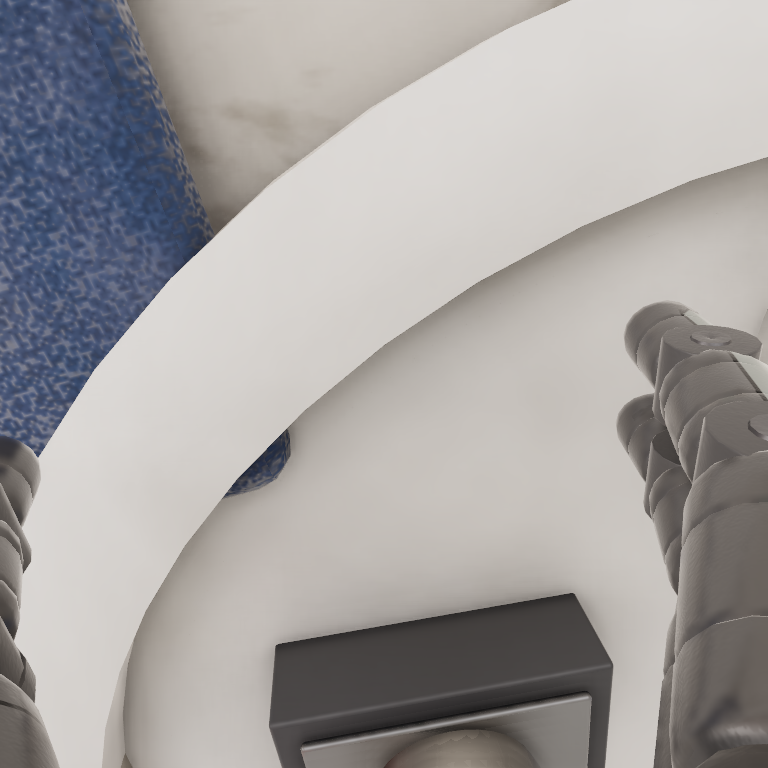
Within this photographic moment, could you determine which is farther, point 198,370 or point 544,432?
point 544,432

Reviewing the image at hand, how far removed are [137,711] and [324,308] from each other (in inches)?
8.17

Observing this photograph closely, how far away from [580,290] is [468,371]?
0.04 metres

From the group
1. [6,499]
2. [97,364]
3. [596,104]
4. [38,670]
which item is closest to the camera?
[6,499]

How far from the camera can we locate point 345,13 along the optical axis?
0.16 meters

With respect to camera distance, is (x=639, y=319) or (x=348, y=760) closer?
(x=639, y=319)

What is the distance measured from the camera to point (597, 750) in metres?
0.23

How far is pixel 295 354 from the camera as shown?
153 millimetres

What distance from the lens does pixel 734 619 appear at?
0.05 meters

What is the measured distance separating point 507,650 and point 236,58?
0.22 m

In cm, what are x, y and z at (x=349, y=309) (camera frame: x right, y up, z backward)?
(-0.9, 2.0, -15.0)

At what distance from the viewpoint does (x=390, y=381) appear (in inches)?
7.47

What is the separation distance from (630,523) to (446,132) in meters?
0.17

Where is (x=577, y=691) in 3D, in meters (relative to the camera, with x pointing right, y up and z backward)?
(0.073, -0.116, -0.212)

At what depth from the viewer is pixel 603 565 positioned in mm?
236

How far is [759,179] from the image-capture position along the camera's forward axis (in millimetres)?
175

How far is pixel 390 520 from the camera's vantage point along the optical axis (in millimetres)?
214

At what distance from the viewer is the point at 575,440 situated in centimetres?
20.8

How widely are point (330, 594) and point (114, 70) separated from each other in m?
0.19

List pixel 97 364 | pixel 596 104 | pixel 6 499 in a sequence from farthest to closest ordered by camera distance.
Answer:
pixel 97 364 → pixel 596 104 → pixel 6 499

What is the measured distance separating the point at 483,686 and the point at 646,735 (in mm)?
146

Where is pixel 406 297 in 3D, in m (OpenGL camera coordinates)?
(0.006, 0.023, -0.150)

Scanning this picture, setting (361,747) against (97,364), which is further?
(361,747)
